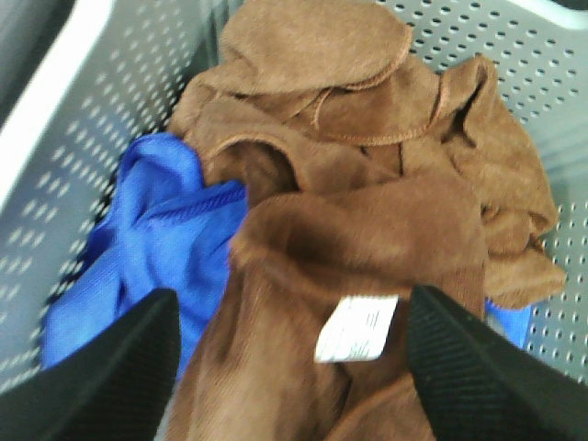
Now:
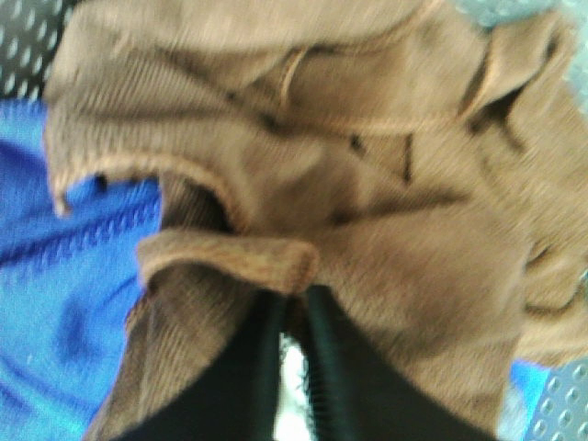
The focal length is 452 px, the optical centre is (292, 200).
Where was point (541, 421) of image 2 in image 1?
hidden
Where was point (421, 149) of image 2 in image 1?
[408, 150]
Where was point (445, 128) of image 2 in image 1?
[422, 135]
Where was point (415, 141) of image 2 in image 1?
[404, 146]
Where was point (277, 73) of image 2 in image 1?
[310, 108]
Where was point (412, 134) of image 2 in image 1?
[401, 142]
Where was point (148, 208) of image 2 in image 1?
[236, 193]
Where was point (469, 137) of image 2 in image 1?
[439, 143]
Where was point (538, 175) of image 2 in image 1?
[488, 161]
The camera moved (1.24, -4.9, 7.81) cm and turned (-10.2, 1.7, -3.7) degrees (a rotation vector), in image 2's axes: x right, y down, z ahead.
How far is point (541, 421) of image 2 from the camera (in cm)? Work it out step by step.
Same point in image 1: hidden, so can't triangulate
Depth ≈ 20.3 cm
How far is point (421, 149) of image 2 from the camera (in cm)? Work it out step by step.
Same point in image 1: (408, 150)
Lens distortion: small
With the camera's turn undone = (408, 150) rotated by (10.2, -1.7, 3.7) degrees = (403, 74)
Shift in y = 74 − 149 = -75 px
Pixels from centre = 74 − 200 = -126 px
Depth = (focal length × move down − pixels from centre × move ahead) / shift = (452 × (-4.9) − (-126) × 7.81) / (-75) = (-2214.8 − (-984.06)) / (-75) = -1230.74 / (-75) = 16.4 cm
